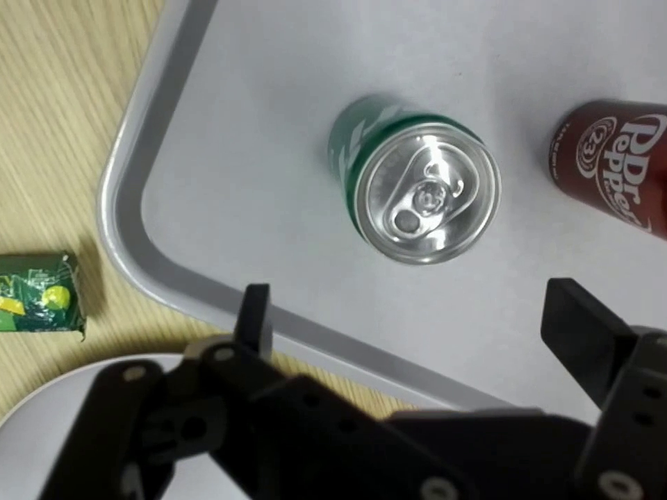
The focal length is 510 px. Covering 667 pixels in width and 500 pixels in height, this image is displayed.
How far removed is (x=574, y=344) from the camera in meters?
0.146

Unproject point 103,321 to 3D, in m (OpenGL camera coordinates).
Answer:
(-0.142, -0.044, -0.308)

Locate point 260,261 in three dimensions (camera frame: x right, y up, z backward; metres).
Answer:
(-0.043, -0.007, -0.300)

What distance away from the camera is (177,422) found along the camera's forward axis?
0.369 ft

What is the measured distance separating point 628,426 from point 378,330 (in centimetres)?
23.6

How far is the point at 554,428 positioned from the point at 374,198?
108 millimetres

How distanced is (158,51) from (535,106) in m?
0.201

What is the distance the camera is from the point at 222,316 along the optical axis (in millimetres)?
293

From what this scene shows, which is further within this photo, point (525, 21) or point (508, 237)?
point (508, 237)

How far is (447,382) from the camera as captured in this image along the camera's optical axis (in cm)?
33.8

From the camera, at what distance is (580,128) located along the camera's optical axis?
0.873 ft

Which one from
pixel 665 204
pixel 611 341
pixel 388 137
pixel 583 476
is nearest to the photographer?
pixel 583 476

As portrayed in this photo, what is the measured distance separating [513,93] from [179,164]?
18.7 cm

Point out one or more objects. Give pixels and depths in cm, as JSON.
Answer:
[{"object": "dark red Dr Pepper can", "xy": [620, 163], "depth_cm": 22.8}, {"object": "green Sprite can", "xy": [427, 195], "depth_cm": 19.0}, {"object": "grey tray", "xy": [253, 209], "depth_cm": 29.0}]

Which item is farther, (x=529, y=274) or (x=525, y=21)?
(x=529, y=274)

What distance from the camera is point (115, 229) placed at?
27.6 centimetres

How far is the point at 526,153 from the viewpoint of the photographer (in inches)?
11.54

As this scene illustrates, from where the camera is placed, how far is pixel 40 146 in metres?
0.272
